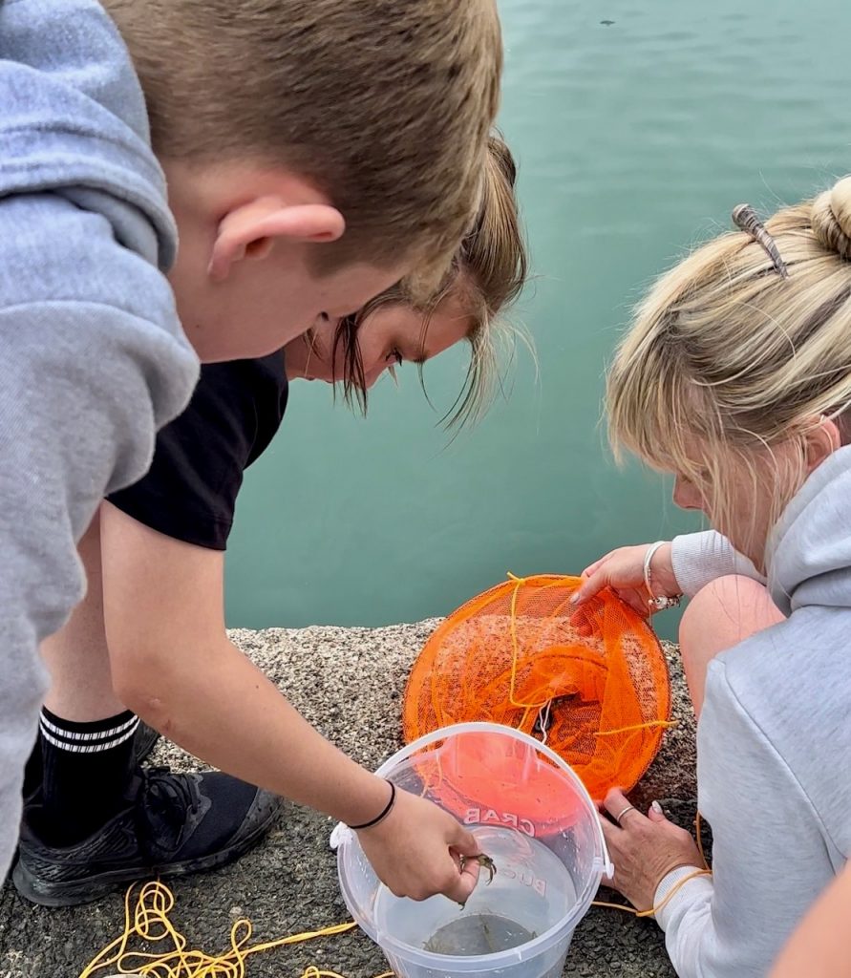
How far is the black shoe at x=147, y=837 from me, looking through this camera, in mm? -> Looks like 1371 millimetres.
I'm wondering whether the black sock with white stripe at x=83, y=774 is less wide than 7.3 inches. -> Yes.
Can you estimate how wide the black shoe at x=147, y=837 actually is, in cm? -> roughly 10.2 centimetres
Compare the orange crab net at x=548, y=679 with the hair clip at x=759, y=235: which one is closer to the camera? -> the hair clip
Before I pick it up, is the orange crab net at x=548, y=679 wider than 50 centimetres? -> No.
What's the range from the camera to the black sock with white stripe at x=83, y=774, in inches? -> Around 52.2 inches.
